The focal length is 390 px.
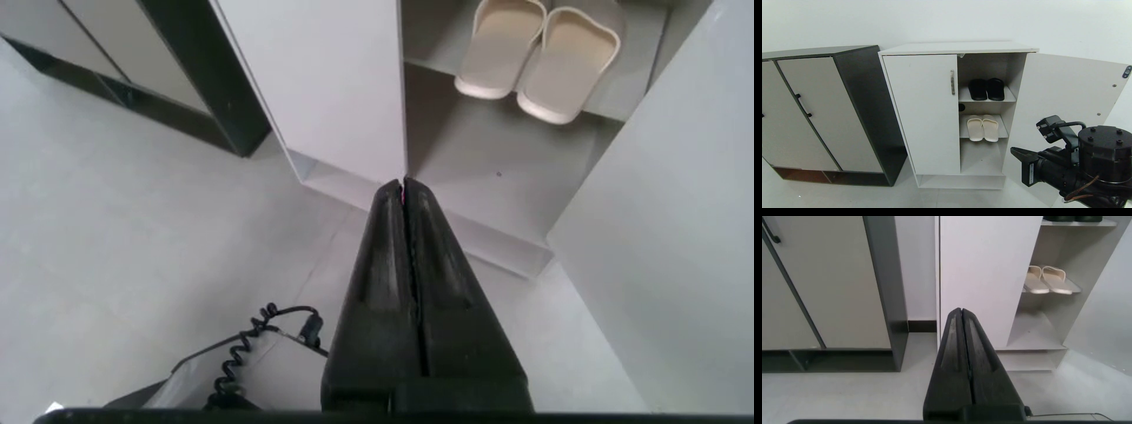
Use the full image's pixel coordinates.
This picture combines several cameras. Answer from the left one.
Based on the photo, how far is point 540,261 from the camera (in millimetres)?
721
